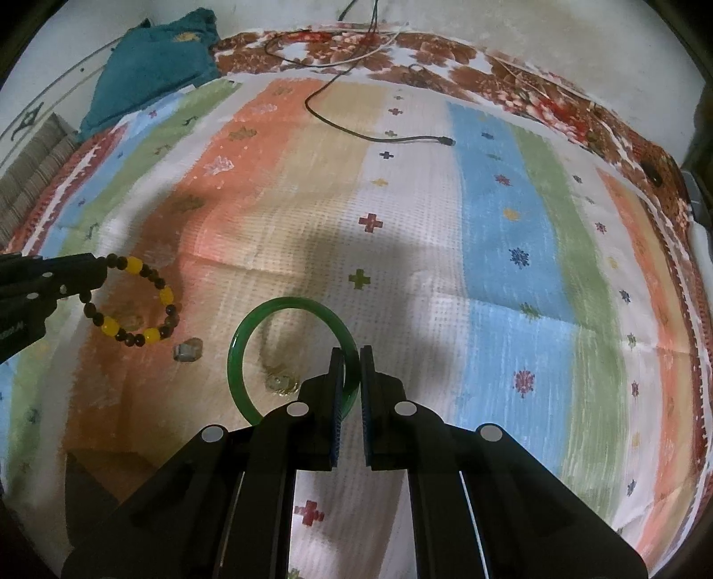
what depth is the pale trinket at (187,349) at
about 6.8 inches
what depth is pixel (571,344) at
about 7.3 inches
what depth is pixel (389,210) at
about 9.4 inches
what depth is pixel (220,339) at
about 7.1 inches
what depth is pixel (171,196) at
about 9.5 inches
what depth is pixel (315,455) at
about 2.6 inches
